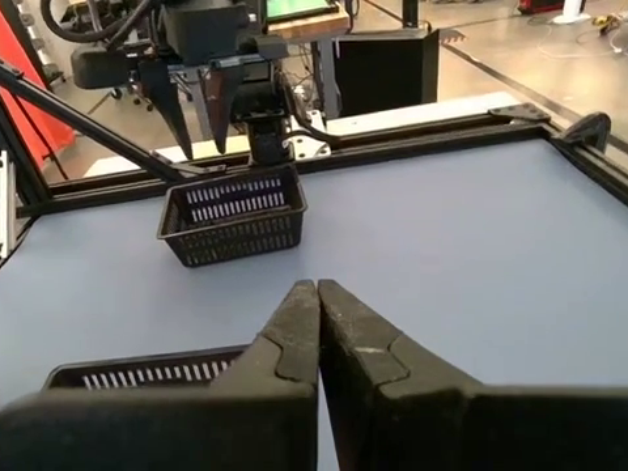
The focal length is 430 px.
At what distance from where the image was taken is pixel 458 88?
3271 mm

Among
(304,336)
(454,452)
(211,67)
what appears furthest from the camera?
(211,67)

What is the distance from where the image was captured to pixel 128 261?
0.479 meters

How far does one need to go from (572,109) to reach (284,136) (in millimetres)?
2768

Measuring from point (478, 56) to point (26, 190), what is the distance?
13.394 ft

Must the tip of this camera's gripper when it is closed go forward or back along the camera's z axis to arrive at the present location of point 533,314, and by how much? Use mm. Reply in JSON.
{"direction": "forward", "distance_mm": 242}

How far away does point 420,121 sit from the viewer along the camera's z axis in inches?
26.48

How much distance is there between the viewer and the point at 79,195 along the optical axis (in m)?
0.603

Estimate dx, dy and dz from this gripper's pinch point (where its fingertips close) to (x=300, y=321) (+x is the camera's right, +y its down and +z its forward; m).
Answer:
(-0.002, -0.002, -0.030)

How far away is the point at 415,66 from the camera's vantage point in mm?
2424

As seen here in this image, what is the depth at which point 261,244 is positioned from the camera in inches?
17.53

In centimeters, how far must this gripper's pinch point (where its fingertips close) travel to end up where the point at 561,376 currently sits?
27.0

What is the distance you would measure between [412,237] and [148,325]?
27.9cm

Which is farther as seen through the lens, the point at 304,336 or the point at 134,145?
the point at 134,145

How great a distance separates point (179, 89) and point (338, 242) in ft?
0.723

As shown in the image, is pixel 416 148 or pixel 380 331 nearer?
pixel 380 331

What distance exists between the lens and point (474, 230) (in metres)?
0.449

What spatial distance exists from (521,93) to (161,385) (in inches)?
131.47

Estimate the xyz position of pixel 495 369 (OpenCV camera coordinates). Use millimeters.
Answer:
(128, 95, 315)

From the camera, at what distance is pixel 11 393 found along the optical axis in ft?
1.114

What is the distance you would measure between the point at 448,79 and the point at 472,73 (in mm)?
215

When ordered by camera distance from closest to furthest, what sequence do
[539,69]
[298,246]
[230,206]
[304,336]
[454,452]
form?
1. [454,452]
2. [304,336]
3. [298,246]
4. [230,206]
5. [539,69]

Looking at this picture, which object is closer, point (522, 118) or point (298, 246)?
point (298, 246)

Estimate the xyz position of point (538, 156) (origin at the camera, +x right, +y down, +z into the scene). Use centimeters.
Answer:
(27.9, -9.9, 55.8)

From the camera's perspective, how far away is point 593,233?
1.391 feet

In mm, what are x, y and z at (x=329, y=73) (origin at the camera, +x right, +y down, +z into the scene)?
(61, -695, 1834)

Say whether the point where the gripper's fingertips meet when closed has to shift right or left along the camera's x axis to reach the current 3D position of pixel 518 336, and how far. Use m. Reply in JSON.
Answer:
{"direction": "right", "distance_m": 0.154}
